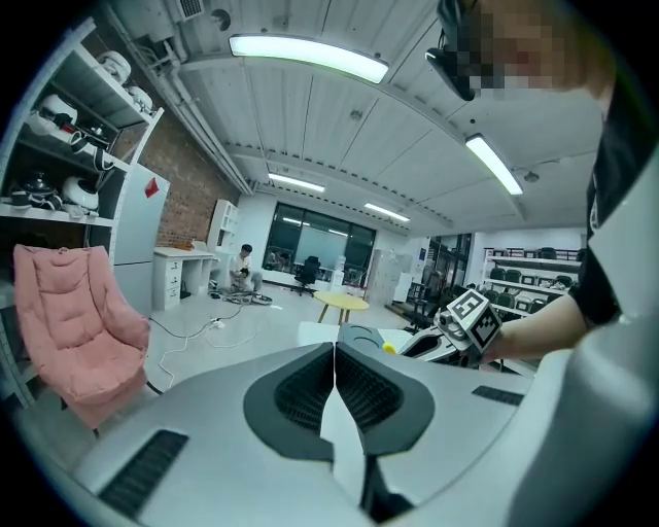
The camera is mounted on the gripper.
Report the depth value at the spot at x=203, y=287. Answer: 7.7 feet
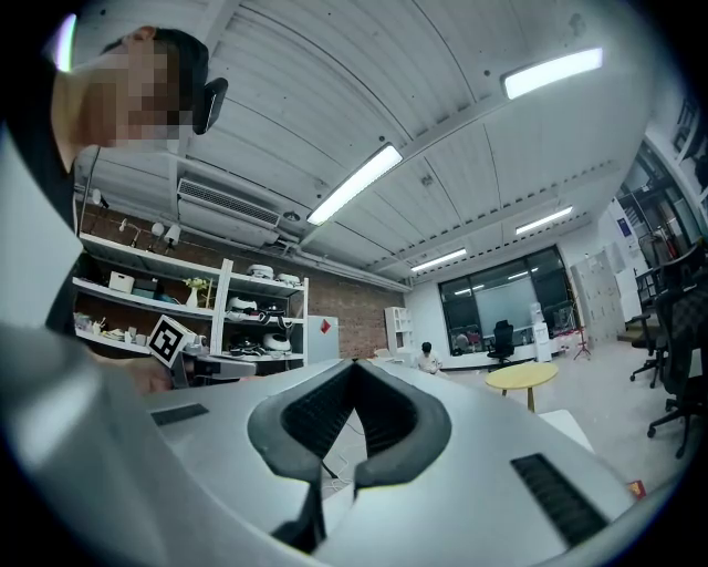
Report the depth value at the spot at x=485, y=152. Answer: 4.6 feet
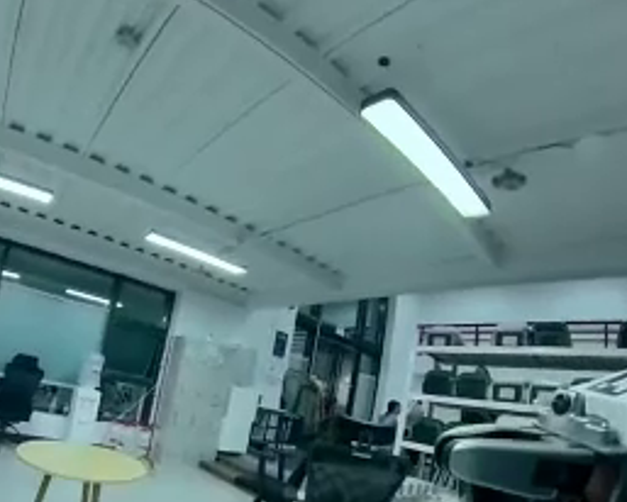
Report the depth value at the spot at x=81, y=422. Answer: 11.4 feet
